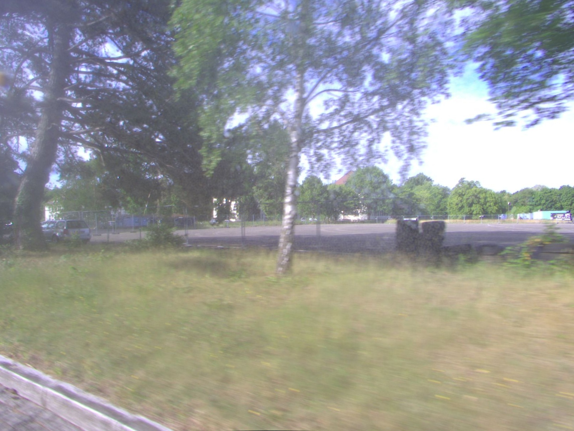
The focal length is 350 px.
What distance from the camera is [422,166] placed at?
24.5 feet

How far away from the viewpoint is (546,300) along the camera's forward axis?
17.2 ft

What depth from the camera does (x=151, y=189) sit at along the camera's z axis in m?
19.2

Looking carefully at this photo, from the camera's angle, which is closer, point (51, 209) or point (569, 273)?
point (569, 273)

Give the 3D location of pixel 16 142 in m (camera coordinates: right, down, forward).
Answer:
(-13.09, -3.40, 16.44)

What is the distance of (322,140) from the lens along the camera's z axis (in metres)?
8.31

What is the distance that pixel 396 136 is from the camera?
7653 millimetres

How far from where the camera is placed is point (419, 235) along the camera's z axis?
9642 millimetres

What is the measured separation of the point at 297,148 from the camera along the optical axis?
275 inches

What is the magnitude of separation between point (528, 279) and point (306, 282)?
169 inches

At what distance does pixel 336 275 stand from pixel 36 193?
37.5 feet

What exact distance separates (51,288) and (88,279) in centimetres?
56

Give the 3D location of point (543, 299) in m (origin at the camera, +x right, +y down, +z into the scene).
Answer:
(3.67, 1.16, 5.24)

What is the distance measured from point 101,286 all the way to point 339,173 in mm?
5164

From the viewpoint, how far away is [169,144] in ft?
39.0

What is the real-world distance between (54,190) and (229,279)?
53.1 m

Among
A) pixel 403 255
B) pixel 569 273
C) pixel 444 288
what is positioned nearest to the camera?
pixel 444 288

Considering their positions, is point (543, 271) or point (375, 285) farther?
point (543, 271)

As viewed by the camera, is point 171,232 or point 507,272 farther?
point 171,232

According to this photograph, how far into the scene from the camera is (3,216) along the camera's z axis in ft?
56.9

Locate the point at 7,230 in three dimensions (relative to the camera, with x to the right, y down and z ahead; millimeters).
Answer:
(-14325, 734, 17292)

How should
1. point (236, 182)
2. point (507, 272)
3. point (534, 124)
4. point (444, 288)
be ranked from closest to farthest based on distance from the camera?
1. point (534, 124)
2. point (444, 288)
3. point (507, 272)
4. point (236, 182)

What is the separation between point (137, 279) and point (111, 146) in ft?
47.5
